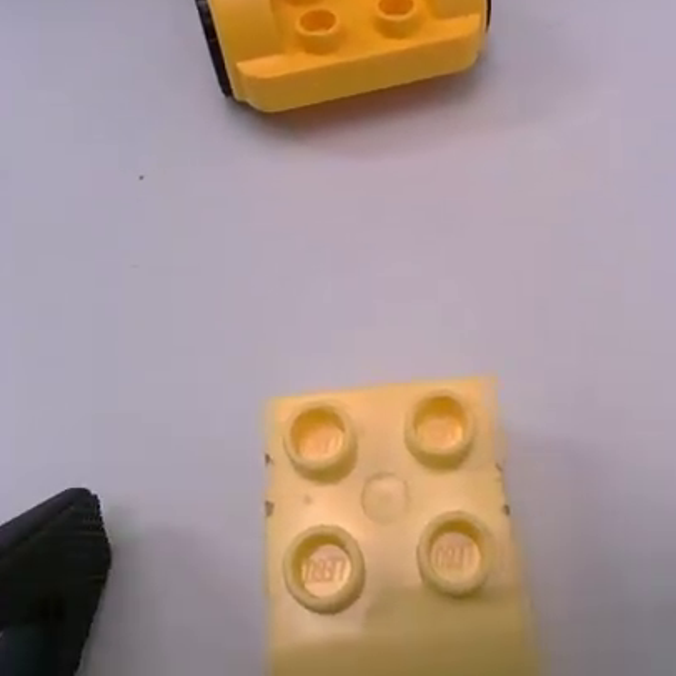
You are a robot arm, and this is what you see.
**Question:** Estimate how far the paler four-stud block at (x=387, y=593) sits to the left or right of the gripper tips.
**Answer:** 0.004 m to the left.

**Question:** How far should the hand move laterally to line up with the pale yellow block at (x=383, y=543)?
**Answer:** 0.004 m to the left.

